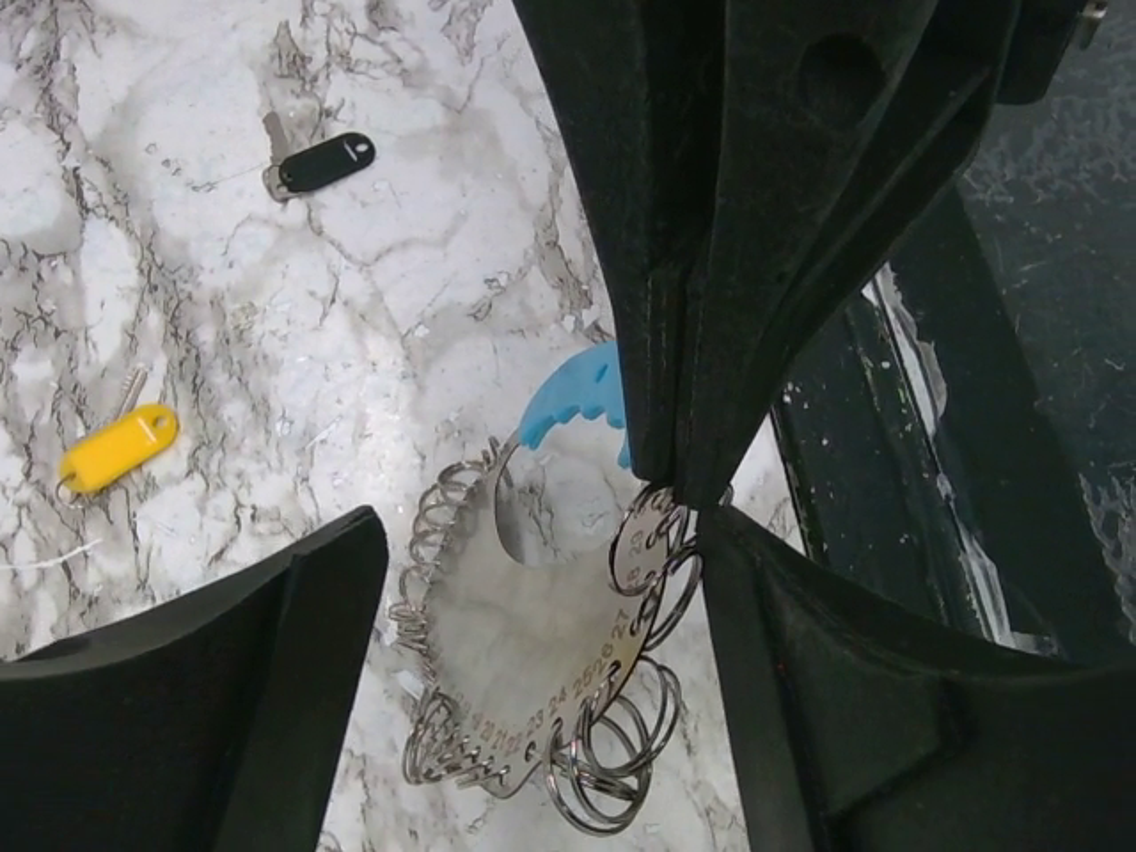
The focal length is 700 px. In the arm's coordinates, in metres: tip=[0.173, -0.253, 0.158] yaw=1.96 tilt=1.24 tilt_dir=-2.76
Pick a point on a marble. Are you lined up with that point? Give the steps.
Marble: at (341, 341)
Where the gripper would land if lowered vertically: (541, 607)
Error right in the image ≈ -0.092 m
Error up in the image ≈ 0.116 m
Image right, in the arm's axes = (cos(yaw), sin(yaw)) = (cos(1.96), sin(1.96)) = (-0.379, 0.925)
Image up, in the arm's axes = (-sin(yaw), cos(yaw)) = (-0.925, -0.379)
Move = error right × image right + error up × image up = -0.092 × (-0.379, 0.925) + 0.116 × (-0.925, -0.379) = (-0.072, -0.129) m
Target = tip + move = (0.173, -0.253) + (-0.072, -0.129) = (0.101, -0.382) m
Distance to move = √((-0.072)² + (-0.129)²) = 0.148 m
Lined up (within 0.02 m)? 0.148 ≥ 0.02, so no
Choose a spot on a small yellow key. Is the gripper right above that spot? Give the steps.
Small yellow key: at (109, 453)
Where the gripper would land if lowered vertically: (541, 607)
Error right in the image ≈ -0.180 m
Error up in the image ≈ 0.060 m
Image right, in the arm's axes = (cos(yaw), sin(yaw)) = (cos(1.96), sin(1.96)) = (-0.379, 0.925)
Image up, in the arm's axes = (-sin(yaw), cos(yaw)) = (-0.925, -0.379)
Move = error right × image right + error up × image up = -0.180 × (-0.379, 0.925) + 0.060 × (-0.925, -0.379) = (0.013, -0.189) m
Target = tip + move = (0.173, -0.253) + (0.013, -0.189) = (0.186, -0.442) m
Distance to move = √(0.013² + (-0.189)²) = 0.189 m
Lined up (within 0.02 m)? 0.189 ≥ 0.02, so no
